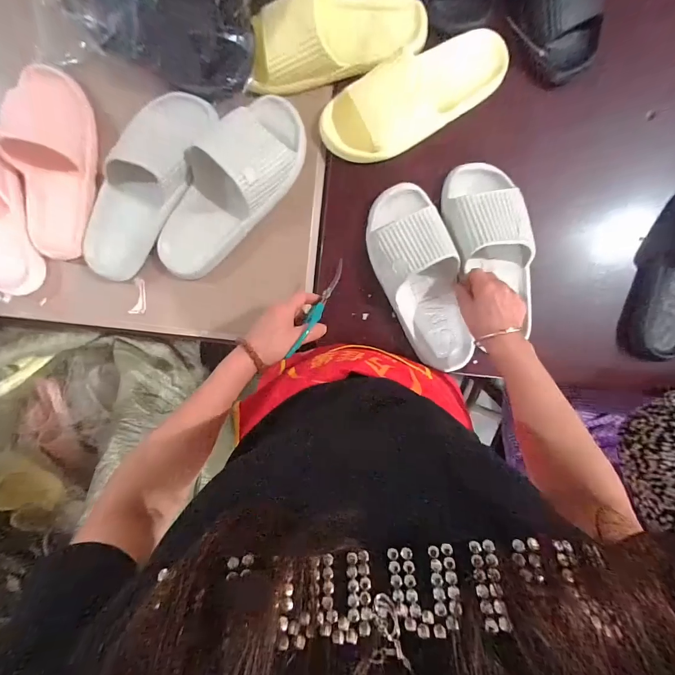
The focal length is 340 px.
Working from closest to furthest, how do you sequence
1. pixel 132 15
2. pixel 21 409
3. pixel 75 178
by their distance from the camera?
pixel 132 15
pixel 75 178
pixel 21 409

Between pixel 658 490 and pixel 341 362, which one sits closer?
pixel 341 362

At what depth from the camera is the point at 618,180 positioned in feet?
2.937

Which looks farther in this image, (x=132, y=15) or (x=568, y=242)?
(x=568, y=242)

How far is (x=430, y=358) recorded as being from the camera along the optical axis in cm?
51.0

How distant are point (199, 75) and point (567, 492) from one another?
0.656 metres

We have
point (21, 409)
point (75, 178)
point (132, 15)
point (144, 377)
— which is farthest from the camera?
point (21, 409)

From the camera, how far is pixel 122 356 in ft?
1.925

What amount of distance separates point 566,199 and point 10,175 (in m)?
1.288

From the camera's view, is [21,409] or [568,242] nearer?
[21,409]

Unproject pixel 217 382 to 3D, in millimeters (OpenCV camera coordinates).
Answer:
(-129, 49, 366)

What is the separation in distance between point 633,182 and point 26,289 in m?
1.305

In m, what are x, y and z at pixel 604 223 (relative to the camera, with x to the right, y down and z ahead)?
(0.753, -0.322, 0.958)

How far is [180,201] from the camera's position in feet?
1.536

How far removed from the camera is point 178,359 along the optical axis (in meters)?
0.628

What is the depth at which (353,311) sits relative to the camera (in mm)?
523

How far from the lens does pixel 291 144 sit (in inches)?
18.87

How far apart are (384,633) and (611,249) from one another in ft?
3.812

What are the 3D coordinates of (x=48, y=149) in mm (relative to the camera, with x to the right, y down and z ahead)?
(-388, -253, 457)

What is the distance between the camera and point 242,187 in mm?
441

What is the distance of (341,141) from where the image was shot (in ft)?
1.568

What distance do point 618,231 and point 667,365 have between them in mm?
486

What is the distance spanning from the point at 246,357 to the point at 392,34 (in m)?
0.491
